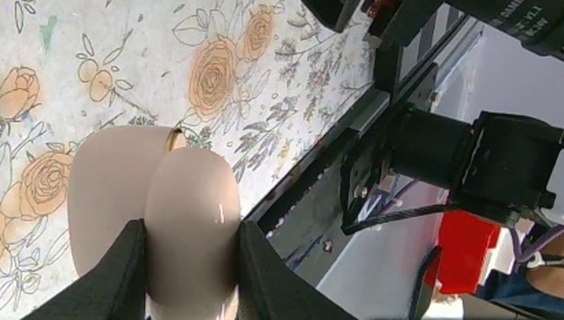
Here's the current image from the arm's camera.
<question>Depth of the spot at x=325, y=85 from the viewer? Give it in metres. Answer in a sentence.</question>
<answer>Seen from the camera, the spot at x=325, y=85 lies at a depth of 0.415m.</answer>
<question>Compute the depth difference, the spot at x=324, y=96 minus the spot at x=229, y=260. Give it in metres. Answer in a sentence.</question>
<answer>The camera's distance to the spot at x=324, y=96 is greater than its distance to the spot at x=229, y=260 by 0.285m.</answer>
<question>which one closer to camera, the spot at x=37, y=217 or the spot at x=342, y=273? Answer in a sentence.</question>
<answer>Between the spot at x=37, y=217 and the spot at x=342, y=273, the one that comes first in depth is the spot at x=37, y=217.</answer>
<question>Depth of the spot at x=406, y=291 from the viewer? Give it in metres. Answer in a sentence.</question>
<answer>The range from the camera to the spot at x=406, y=291 is 0.915m.</answer>
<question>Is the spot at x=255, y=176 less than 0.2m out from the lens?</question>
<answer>No</answer>
